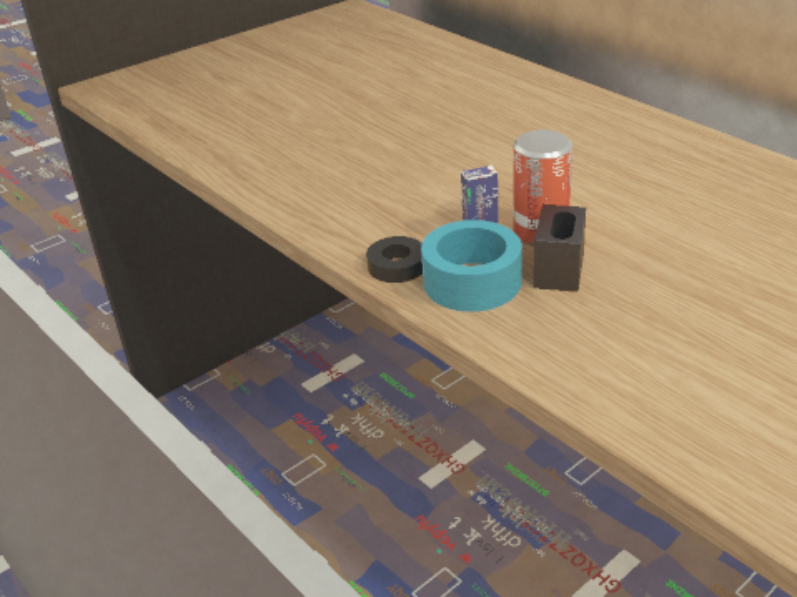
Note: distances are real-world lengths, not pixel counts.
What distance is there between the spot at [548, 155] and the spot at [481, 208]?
105 mm

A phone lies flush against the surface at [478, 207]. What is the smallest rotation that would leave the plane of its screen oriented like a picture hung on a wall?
0 deg

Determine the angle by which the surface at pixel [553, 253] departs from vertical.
0 deg

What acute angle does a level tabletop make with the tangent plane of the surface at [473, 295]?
90 deg

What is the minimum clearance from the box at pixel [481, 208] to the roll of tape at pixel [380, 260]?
57 mm

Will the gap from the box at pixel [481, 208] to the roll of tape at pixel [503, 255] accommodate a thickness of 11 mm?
Yes

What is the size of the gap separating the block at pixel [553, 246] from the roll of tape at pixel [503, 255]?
14 mm

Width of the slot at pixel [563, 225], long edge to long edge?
25 mm

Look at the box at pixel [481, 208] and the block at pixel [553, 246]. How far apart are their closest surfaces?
56 mm

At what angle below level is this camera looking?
36 deg

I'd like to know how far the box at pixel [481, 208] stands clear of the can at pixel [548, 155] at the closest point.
19 mm

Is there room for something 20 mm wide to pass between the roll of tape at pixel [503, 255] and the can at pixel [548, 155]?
Yes

